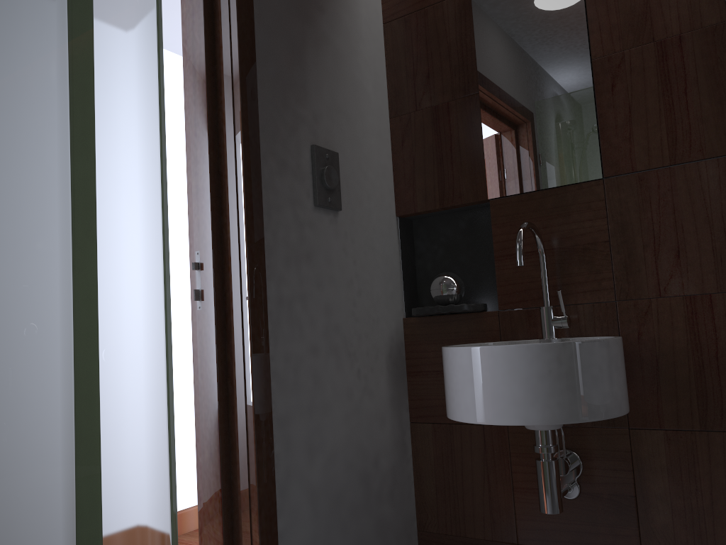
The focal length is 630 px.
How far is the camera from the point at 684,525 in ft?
4.87

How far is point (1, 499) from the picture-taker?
0.76 feet

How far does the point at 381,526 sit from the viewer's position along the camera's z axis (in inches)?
68.0

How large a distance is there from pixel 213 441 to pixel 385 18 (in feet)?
4.65

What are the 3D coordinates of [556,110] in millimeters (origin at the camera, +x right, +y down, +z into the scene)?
(524, -438, 1699)

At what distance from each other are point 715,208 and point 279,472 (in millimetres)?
1185

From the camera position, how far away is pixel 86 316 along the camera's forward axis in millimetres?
268

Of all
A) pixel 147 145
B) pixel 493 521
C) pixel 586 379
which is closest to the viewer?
pixel 147 145

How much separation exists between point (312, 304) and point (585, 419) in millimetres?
691

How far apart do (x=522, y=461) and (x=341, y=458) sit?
50 centimetres

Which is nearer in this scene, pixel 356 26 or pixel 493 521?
pixel 493 521

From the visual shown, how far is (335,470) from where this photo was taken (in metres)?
1.59

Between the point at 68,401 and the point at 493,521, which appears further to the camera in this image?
the point at 493,521

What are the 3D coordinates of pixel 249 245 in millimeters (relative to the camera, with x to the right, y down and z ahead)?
(-257, -62, 1418)

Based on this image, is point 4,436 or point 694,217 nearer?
point 4,436

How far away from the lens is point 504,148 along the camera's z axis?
5.83ft

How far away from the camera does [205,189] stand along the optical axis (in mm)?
1451

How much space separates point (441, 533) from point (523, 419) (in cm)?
71

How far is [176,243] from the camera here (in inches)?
128

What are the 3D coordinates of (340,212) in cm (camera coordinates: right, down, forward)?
(-6, -16, 173)

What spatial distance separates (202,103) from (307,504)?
3.20 ft

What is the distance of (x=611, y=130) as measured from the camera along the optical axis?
1.62m

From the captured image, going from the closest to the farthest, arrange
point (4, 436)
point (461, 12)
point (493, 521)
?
point (4, 436) → point (493, 521) → point (461, 12)
